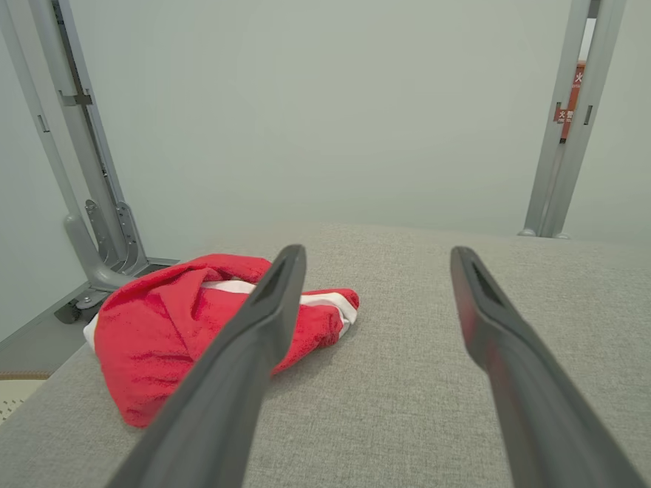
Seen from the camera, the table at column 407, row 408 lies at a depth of 23.9 centimeters.
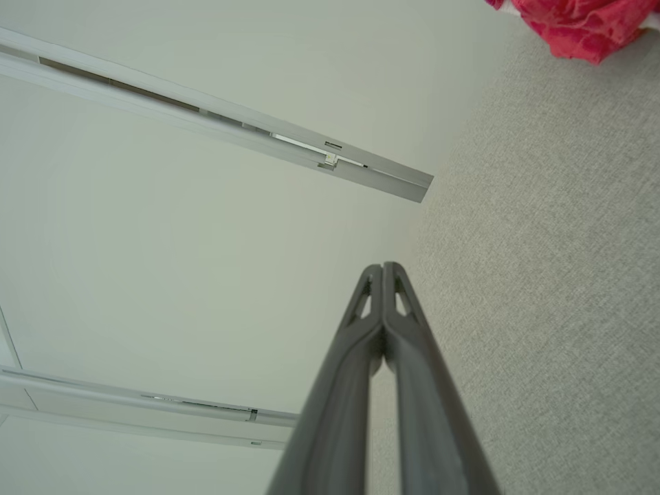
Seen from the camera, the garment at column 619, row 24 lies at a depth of 13.4 centimeters.
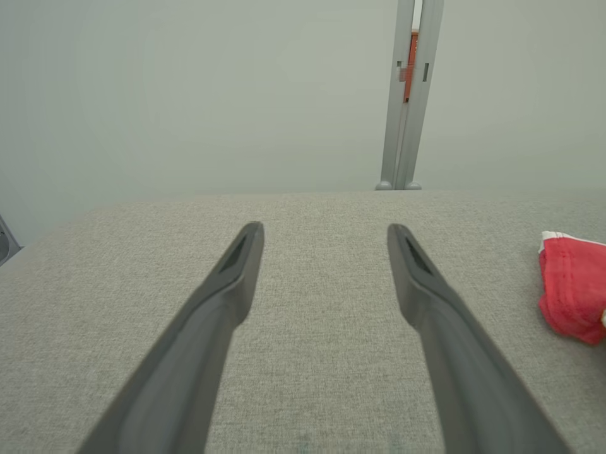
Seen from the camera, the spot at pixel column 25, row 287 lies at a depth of 28.7 centimeters.
